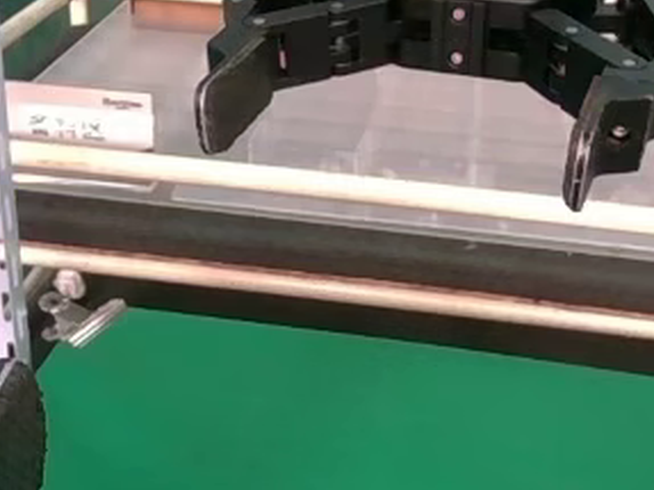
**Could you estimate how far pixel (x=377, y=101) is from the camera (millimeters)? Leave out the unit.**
1347

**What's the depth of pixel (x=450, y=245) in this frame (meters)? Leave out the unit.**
1.02

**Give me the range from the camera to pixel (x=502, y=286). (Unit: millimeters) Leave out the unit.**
1011

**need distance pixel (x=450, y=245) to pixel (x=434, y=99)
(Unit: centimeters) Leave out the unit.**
39

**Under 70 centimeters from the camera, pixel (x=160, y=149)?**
No.

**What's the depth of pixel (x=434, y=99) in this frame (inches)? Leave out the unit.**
54

